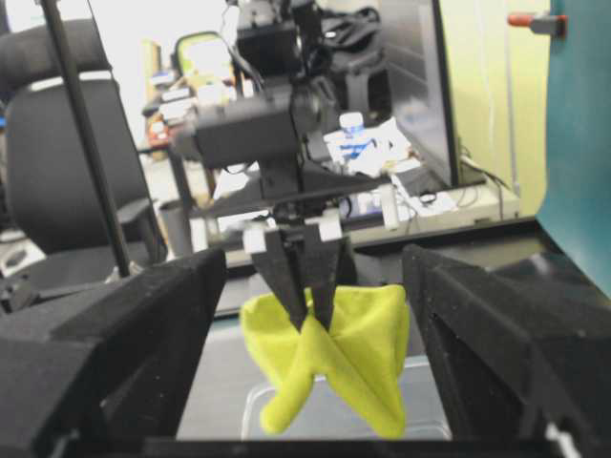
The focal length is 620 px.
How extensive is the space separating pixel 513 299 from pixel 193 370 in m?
0.067

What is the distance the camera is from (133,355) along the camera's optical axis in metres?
0.098

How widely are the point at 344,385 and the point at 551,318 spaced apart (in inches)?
8.88

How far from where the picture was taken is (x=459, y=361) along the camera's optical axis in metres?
0.126

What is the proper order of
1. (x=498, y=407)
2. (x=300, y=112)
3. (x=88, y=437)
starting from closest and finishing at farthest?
(x=88, y=437) → (x=498, y=407) → (x=300, y=112)

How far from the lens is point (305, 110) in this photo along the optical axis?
436 mm

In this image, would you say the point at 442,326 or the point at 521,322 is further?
the point at 442,326

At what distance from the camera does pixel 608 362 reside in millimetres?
79

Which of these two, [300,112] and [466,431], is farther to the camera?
[300,112]

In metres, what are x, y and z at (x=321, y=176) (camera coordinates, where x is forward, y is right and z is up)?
(0.479, 0.015, 0.047)

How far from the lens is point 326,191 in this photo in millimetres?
473

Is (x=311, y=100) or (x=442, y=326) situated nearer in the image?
(x=442, y=326)

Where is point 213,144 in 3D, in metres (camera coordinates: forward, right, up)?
(0.428, -0.061, 0.064)

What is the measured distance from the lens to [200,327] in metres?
0.137

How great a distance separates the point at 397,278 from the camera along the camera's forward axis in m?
0.885

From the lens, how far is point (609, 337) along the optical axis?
85 millimetres

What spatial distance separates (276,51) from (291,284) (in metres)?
0.180

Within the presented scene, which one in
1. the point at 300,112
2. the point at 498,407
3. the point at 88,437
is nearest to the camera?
the point at 88,437

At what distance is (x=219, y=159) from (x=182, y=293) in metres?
0.317

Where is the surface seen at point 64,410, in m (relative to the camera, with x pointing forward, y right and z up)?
(0.080, -0.030, -0.022)

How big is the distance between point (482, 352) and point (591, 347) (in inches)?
0.85

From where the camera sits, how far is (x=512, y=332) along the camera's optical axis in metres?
0.089

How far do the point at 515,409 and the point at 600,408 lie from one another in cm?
4.1
